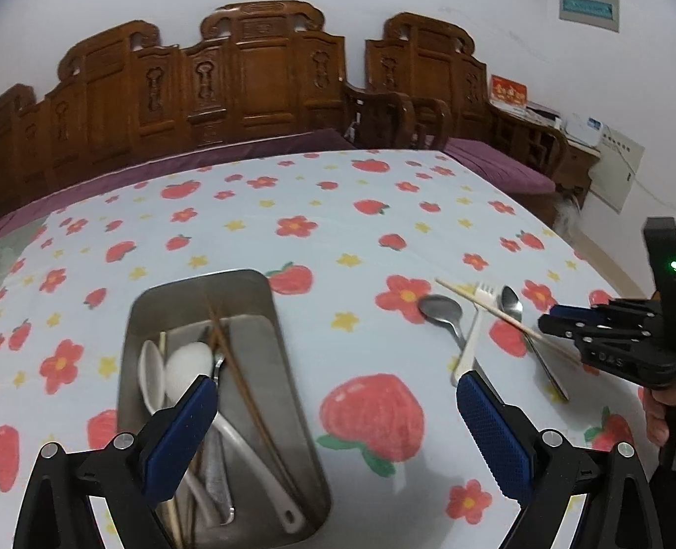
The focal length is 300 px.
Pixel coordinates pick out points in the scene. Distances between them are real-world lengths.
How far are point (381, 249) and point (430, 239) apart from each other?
0.08 m

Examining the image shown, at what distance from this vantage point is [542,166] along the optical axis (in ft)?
3.55

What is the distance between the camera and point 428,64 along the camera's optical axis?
1170mm

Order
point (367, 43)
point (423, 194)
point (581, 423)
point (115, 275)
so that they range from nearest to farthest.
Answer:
point (581, 423) < point (115, 275) < point (423, 194) < point (367, 43)

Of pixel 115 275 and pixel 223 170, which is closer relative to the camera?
pixel 115 275

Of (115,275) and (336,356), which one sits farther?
(115,275)

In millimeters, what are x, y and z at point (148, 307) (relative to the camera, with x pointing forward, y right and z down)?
(224, -162, 26)

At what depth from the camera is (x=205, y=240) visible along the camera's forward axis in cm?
37.2

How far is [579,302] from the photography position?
313mm

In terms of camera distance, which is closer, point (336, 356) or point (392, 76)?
point (336, 356)

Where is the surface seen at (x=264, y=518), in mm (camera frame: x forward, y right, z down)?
(143, -48, 155)

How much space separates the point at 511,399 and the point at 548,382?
0.175 feet

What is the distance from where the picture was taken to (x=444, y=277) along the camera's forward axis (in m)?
0.34

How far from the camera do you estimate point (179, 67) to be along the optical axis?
0.90 meters

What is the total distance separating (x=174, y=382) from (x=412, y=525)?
0.19 meters

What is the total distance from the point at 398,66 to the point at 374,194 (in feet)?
3.58

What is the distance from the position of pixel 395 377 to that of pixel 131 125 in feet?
4.39

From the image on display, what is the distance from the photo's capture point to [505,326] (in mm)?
280

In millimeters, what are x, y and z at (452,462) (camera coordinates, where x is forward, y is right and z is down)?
(177, 83, 135)

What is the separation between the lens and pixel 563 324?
0.678 feet

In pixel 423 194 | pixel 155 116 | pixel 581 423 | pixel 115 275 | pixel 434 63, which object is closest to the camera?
pixel 581 423

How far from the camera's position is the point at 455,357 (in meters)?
0.25

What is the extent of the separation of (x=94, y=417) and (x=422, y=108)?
1102 millimetres
